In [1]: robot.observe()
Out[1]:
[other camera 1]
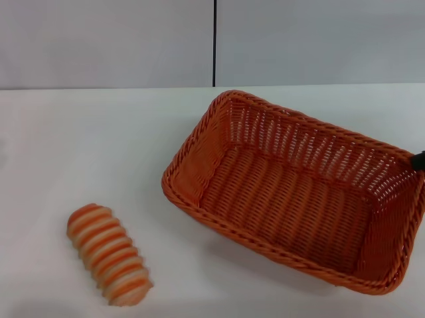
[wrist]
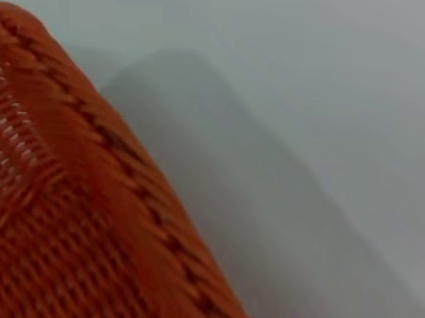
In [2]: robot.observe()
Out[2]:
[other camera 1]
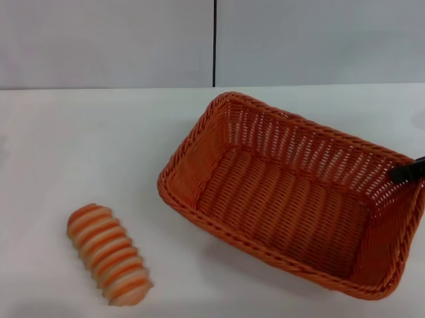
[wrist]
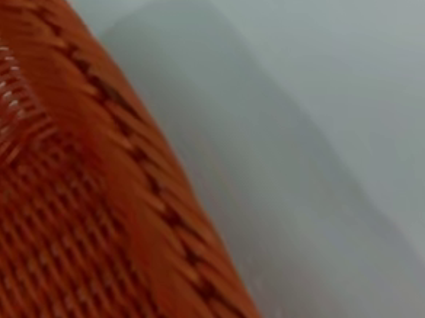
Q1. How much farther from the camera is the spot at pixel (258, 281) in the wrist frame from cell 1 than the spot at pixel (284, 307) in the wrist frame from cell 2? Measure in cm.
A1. 5.1 centimetres

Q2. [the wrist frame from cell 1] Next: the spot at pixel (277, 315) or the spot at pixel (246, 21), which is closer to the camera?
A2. The spot at pixel (277, 315)

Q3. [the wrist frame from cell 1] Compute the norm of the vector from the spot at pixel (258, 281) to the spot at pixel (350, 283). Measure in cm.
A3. 3.7 centimetres

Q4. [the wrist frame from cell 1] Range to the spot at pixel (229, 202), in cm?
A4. 37.1 centimetres

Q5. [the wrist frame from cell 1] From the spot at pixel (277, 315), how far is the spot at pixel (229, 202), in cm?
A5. 5.7 centimetres

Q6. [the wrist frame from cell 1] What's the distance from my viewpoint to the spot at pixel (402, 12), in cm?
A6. 37.8 centimetres

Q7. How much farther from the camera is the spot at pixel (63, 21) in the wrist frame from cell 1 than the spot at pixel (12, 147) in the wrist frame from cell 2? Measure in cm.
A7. 11.2 centimetres

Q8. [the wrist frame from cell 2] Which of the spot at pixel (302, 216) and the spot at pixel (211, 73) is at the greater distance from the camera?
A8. The spot at pixel (211, 73)

